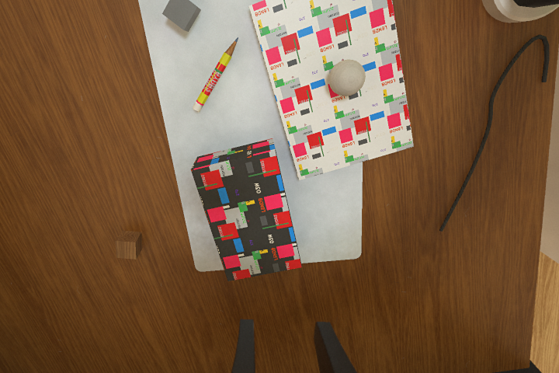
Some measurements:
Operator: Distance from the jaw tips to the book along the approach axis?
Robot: ~0.322 metres
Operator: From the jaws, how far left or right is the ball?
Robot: right: 0.094 metres
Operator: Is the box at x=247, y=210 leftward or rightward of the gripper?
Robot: left
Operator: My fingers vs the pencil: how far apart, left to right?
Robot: left: 0.055 metres
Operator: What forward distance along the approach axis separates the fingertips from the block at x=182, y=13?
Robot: ~0.307 metres
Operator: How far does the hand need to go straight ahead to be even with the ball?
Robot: ~0.282 metres
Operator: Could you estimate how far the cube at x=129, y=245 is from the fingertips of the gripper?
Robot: ~0.397 metres
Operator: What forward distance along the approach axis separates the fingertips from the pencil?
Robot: ~0.326 metres
